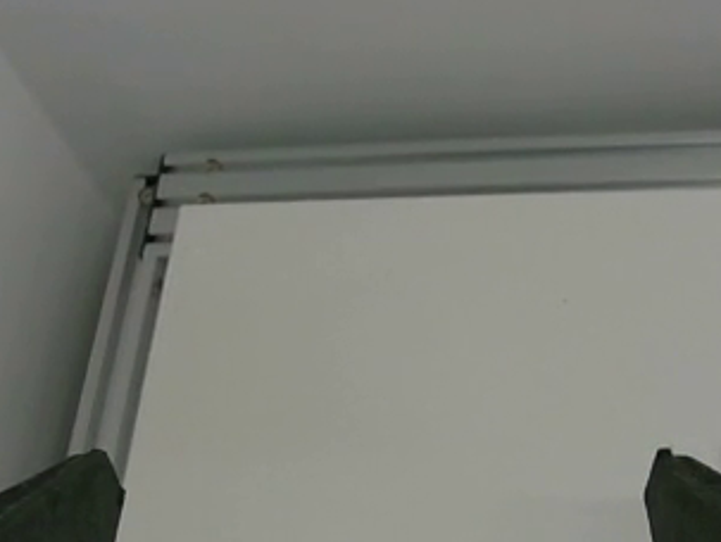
is point (x=519, y=29) further away than 1000 millimeters from cam Answer: No
Does point (x=377, y=464) sit beyond the 800 millimeters mark from the camera? Answer: No
Taking depth into account, what's the distance between point (x=472, y=110) and point (x=377, y=464)? Give it in mm. Answer: 258 millimeters
